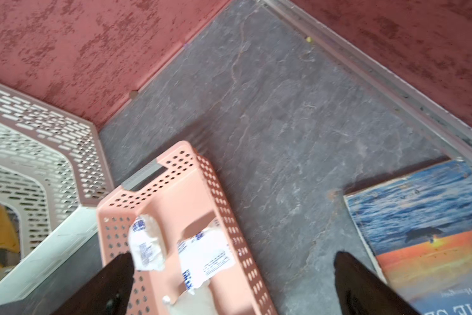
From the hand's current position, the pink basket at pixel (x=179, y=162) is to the left.
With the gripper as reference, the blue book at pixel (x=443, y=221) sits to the right.
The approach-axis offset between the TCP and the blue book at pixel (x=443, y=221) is 12.8 centimetres.
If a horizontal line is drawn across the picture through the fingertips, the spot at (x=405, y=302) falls below it.
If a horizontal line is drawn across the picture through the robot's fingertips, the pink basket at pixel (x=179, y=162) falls above it.
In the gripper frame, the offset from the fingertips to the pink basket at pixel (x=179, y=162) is 9.2 centimetres to the left, 10.7 centimetres down and 26.1 centimetres forward.
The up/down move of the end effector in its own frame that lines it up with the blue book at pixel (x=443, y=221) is 10.1 centimetres down.
